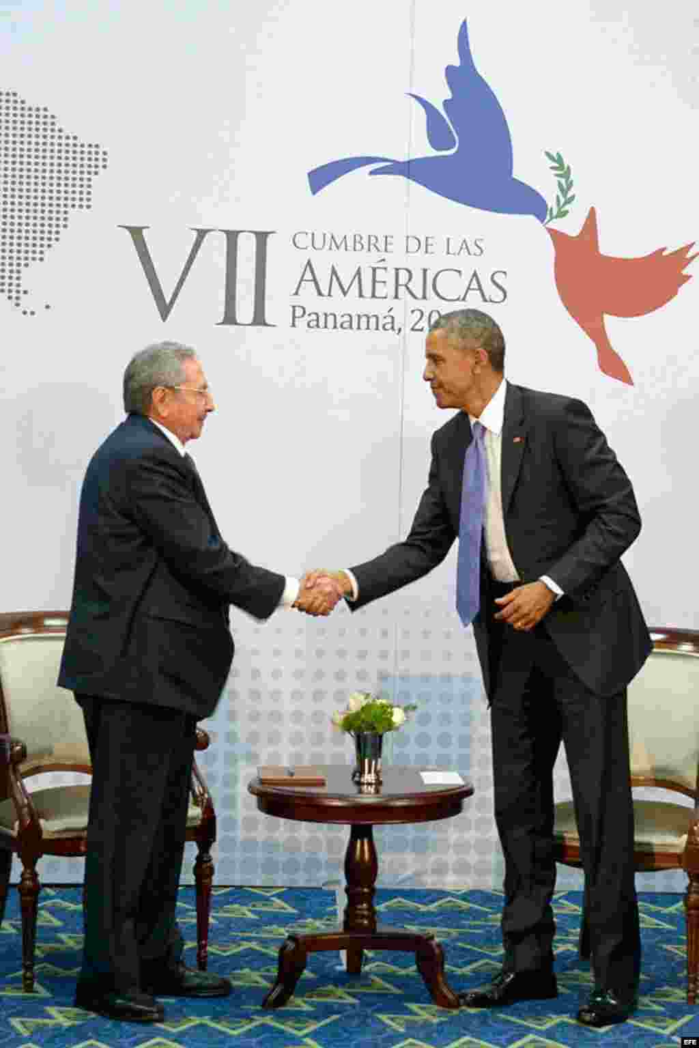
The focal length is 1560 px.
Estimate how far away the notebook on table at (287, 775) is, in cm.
453.1
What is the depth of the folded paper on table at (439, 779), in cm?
460.5
